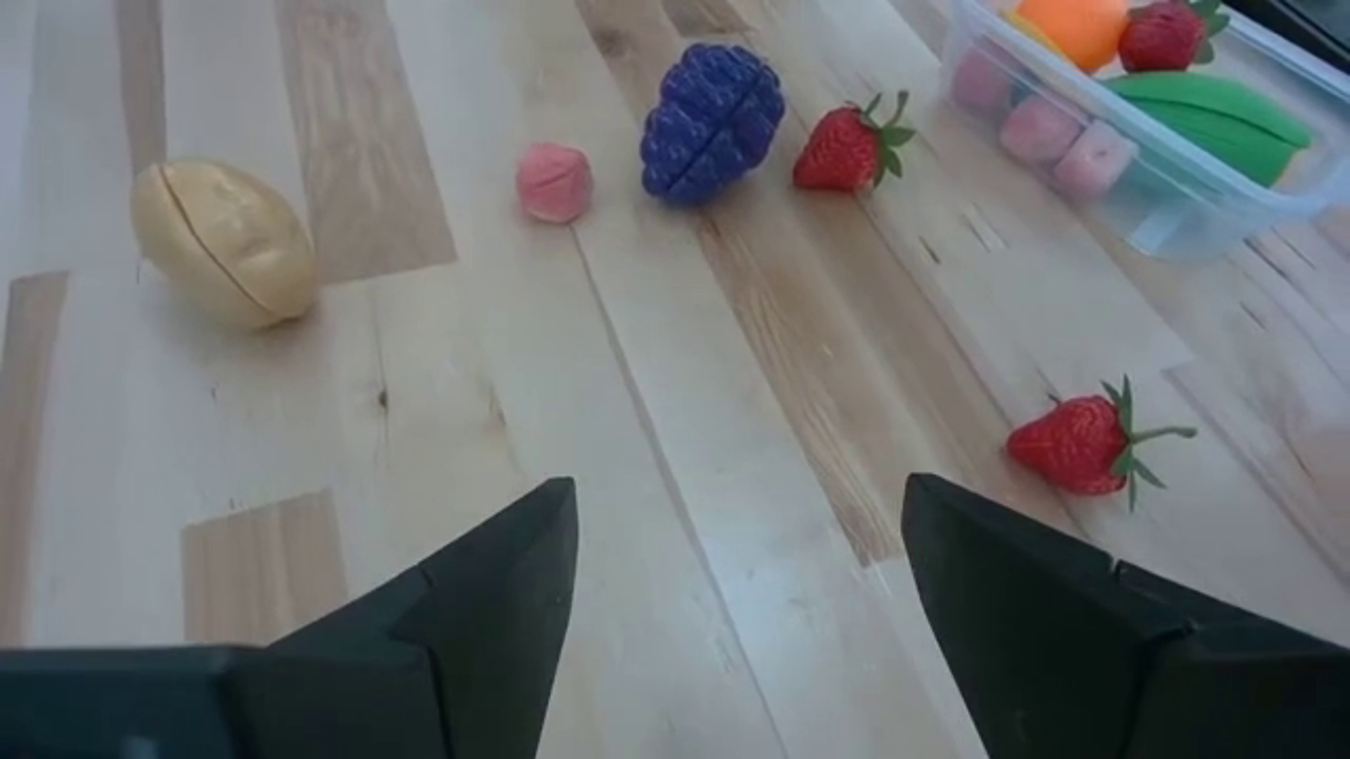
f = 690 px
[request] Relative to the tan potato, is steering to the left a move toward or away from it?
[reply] toward
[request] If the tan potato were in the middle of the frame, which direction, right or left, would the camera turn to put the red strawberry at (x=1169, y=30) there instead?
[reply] right
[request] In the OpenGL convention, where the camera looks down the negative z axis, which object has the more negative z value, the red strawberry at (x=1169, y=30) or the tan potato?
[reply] the red strawberry
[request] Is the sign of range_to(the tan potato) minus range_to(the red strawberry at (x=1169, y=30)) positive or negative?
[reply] negative
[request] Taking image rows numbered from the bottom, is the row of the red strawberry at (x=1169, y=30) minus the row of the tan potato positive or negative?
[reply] positive
